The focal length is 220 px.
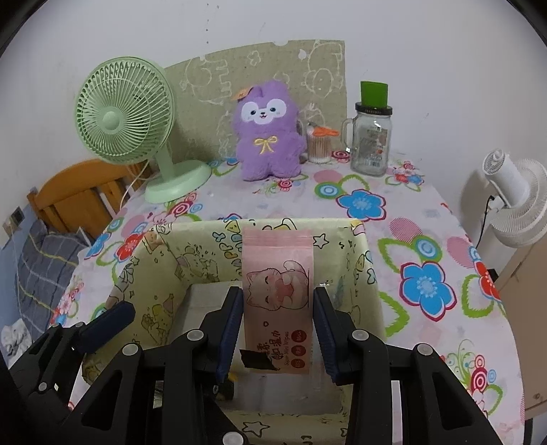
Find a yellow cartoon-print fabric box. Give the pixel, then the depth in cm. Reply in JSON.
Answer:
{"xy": [164, 257], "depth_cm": 20.2}

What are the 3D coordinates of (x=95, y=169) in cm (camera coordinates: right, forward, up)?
(-59.7, 55.0, 19.2)

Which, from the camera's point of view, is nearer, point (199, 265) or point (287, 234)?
point (287, 234)

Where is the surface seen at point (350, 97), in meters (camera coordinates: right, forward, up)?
(0.179, 0.440, 0.298)

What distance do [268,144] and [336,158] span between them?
0.578 ft

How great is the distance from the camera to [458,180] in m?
0.517

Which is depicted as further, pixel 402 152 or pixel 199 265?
pixel 402 152

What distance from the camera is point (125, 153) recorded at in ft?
1.082

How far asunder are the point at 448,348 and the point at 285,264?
0.205 m

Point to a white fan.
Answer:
(518,203)

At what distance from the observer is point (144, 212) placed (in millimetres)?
419

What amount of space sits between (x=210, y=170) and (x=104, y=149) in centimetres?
25.8

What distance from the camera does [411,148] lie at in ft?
1.615

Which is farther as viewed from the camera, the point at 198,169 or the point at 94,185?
the point at 94,185

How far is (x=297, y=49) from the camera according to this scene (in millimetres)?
379

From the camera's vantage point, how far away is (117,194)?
0.617 m

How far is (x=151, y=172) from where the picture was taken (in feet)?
1.941

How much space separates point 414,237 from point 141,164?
2.227 ft

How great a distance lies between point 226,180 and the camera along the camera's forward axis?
466mm
